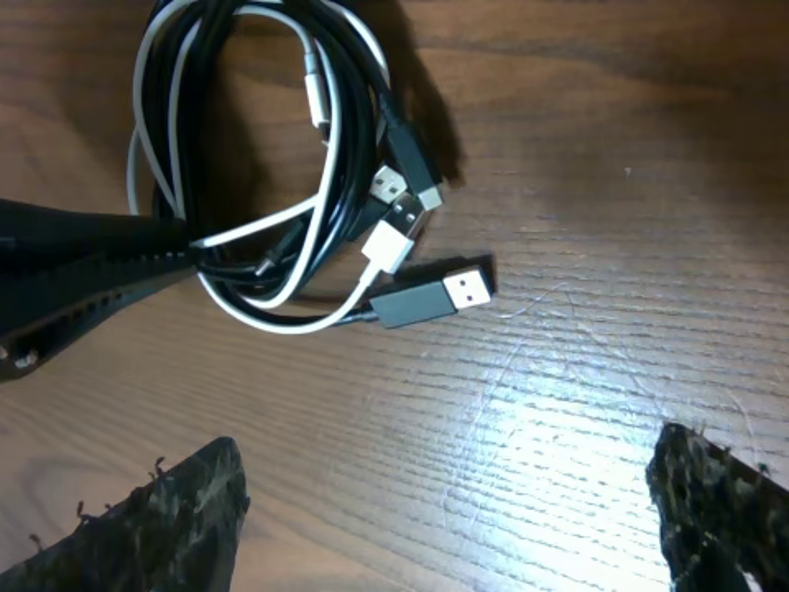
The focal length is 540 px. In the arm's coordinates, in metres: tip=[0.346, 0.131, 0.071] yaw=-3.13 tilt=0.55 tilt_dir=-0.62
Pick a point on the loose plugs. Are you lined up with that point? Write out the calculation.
Loose plugs: pixel (433, 296)
Spot straight below the gripper: (551, 378)
Error right in the picture ≈ -0.037 m
Error up in the picture ≈ 0.025 m
Picture right, in the arm's axes = (cos(yaw), sin(yaw)) = (cos(-3.13), sin(-3.13)) = (-1.000, -0.012)
Picture up, in the arm's axes = (-sin(yaw), cos(yaw)) = (0.012, -1.000)
Move = error right × picture right + error up × picture up = -0.037 × (-1.000, -0.012) + 0.025 × (0.012, -1.000) = (0.037, -0.025) m
Target = tip + move = (0.346, 0.131) + (0.037, -0.025) = (0.383, 0.106) m
Distance to move = √(0.037² + (-0.025)²) = 0.045 m
Lined up (within 0.02 m)? 0.045 ≥ 0.02, so no
